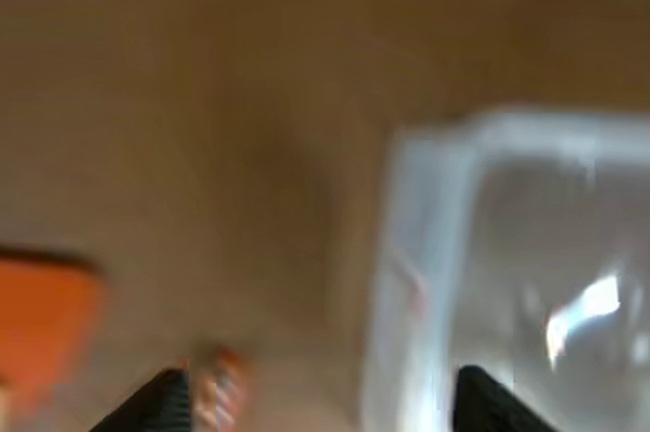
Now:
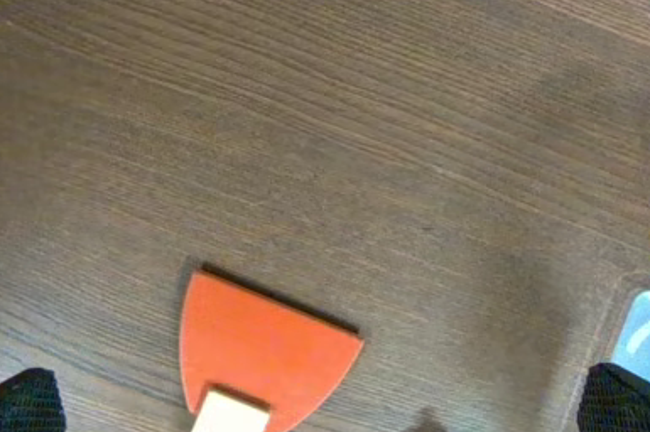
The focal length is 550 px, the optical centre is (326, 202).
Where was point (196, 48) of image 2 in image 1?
out of view
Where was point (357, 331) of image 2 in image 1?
[83, 260]
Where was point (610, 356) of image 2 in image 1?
[390, 210]
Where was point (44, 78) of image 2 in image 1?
out of view
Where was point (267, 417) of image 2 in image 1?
out of view
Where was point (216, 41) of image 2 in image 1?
out of view
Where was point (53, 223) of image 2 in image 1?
out of view
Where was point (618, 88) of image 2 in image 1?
out of view
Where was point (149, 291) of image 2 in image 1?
out of view
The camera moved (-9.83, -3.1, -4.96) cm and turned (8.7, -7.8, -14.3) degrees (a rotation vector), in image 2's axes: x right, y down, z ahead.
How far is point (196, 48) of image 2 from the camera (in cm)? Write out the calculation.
Match in image 1: out of view, so can't triangulate
Depth: about 29.1 cm
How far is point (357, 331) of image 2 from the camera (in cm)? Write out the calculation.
Match in image 1: (83, 260)
Lens distortion: small
Corrected for the turn = (83, 260) rotated by (-8.7, 7.8, 14.3) degrees = (147, 289)
Disparity in x = 147 - 357 = -210 px
Pixels from centre = 147 - 326 = -179 px
Depth = (focal length * move right - pixels from centre * move ahead) / disparity = (550 * (-9.83) - (-179) * (-4.96)) / (-210) = (-5406.5 - 887.84) / (-210) = -6294.34 / (-210) = 30.0 cm
